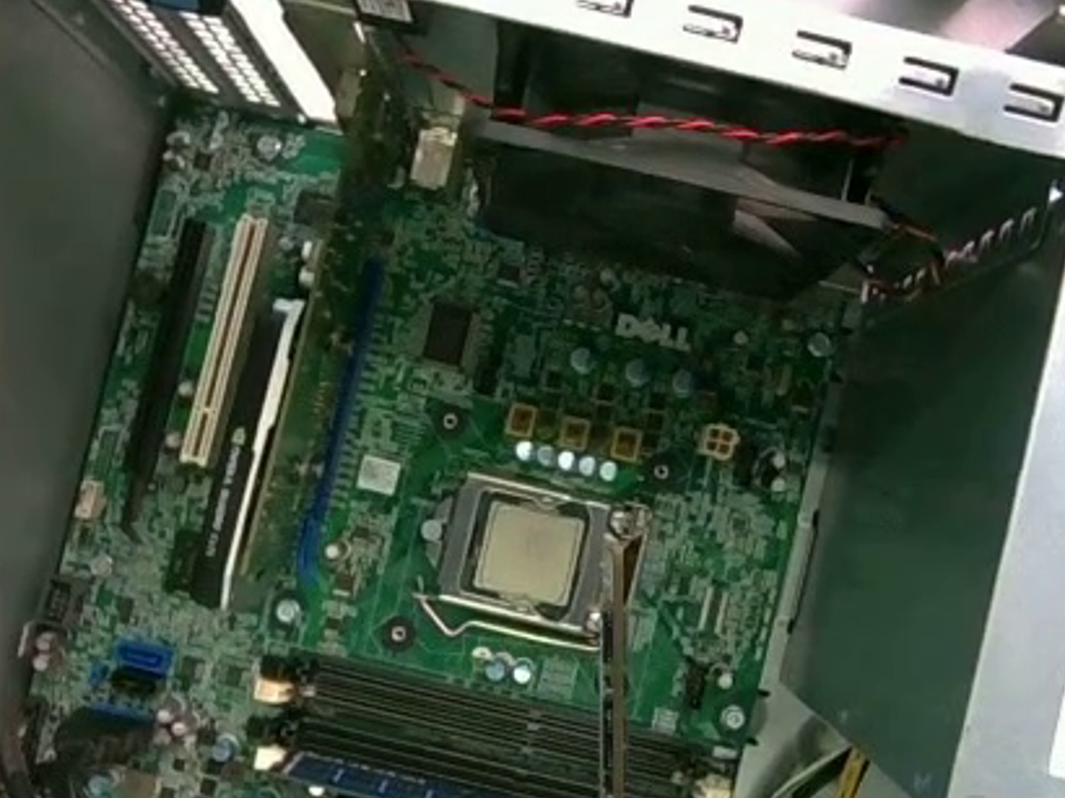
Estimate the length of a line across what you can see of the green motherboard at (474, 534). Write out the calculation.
Actual span ≈ 24.6 cm
Edge pixels: (96, 428), (781, 620)
Span in the image = sqrt((781 - 96)^2 + (620 - 428)^2) = 711 px
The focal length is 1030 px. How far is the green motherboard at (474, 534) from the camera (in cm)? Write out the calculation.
Depth = focal length * actual span / span in the image = 1030 * 24.6 / 711 = 35.6 cm
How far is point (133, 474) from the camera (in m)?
0.35
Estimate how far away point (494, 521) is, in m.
0.35
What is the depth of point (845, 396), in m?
0.36
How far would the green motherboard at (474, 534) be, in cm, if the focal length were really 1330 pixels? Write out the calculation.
Depth = focal length * actual span / span in the image = 1330 * 24.6 / 711 = 46.0 cm
